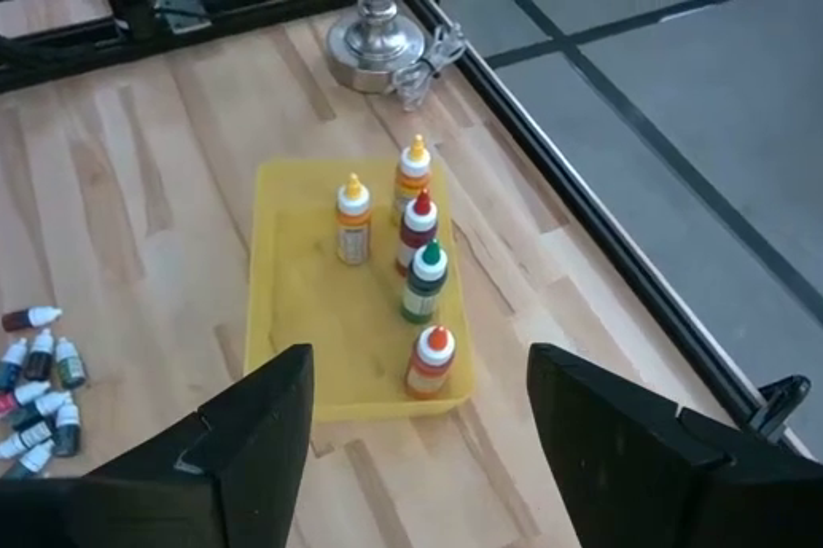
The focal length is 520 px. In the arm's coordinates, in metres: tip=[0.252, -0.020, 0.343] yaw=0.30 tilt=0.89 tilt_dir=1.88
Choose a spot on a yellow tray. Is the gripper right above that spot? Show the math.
Yellow tray: pixel (323, 301)
Where the gripper would land: (399, 525)
Error right in the picture ~ -0.074 m
Error up in the picture ~ 0.202 m
Picture right, in the arm's axes = (cos(yaw), sin(yaw)) = (cos(0.30), sin(0.30)) = (0.955, 0.296)
Picture up, in the arm's axes = (-sin(yaw), cos(yaw)) = (-0.296, 0.955)
Move = error right * picture right + error up * picture up = -0.074 * (0.955, 0.296) + 0.202 * (-0.296, 0.955) = (-0.130, 0.171) m
New position = tip + move = (0.252, -0.020) + (-0.130, 0.171) = (0.122, 0.151) m
Distance to move = sqrt((-0.130)**2 + 0.171**2) = 0.215 m
Lined up (within 0.02 m)? 0.215 >= 0.02, so no
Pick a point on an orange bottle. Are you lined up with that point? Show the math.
Orange bottle: pixel (355, 196)
Where the gripper would land: (399, 525)
Error right in the picture ~ -0.038 m
Error up in the picture ~ 0.253 m
Picture right, in the arm's axes = (cos(yaw), sin(yaw)) = (cos(0.30), sin(0.30)) = (0.955, 0.296)
Picture up, in the arm's axes = (-sin(yaw), cos(yaw)) = (-0.296, 0.955)
Move = error right * picture right + error up * picture up = -0.038 * (0.955, 0.296) + 0.253 * (-0.296, 0.955) = (-0.111, 0.230) m
New position = tip + move = (0.252, -0.020) + (-0.111, 0.230) = (0.141, 0.210) m
Distance to move = sqrt((-0.111)**2 + 0.230**2) = 0.255 m
Lined up (within 0.02 m)? 0.255 >= 0.02, so no
